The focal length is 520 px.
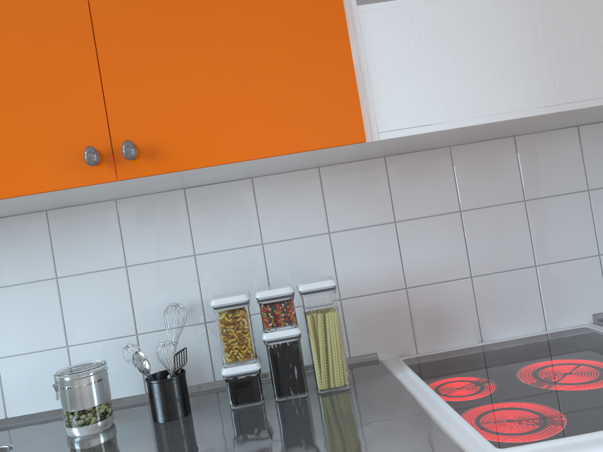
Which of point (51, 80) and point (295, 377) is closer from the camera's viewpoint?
point (51, 80)

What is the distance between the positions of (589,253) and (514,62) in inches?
26.4

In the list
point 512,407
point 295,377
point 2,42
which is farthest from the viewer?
point 295,377

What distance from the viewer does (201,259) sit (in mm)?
1423

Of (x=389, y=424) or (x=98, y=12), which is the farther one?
(x=98, y=12)

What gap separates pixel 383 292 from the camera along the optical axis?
1.45 m

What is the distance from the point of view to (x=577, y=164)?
1477 millimetres

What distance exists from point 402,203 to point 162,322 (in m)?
0.73

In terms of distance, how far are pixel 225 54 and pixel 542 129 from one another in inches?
35.1

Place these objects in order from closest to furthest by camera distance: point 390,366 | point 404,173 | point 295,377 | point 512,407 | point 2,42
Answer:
point 512,407, point 2,42, point 295,377, point 390,366, point 404,173

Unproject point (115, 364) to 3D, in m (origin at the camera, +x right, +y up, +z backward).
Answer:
(-0.46, -0.39, -1.41)

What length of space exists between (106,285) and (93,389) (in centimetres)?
30

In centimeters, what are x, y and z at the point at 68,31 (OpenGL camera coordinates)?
(-44, 38, -106)

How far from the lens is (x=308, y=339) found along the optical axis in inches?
48.5

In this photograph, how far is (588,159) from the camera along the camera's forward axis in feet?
4.85

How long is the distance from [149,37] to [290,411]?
85 cm

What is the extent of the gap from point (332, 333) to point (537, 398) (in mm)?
443

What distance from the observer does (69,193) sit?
1.14 m

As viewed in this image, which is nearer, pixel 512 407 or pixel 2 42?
pixel 512 407

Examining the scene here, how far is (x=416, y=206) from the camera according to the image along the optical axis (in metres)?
1.45

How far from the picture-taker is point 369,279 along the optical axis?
4.74 ft

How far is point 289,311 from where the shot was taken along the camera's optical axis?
1.22 m

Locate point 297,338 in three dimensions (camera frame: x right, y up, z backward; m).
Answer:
(0.03, -0.28, -1.22)
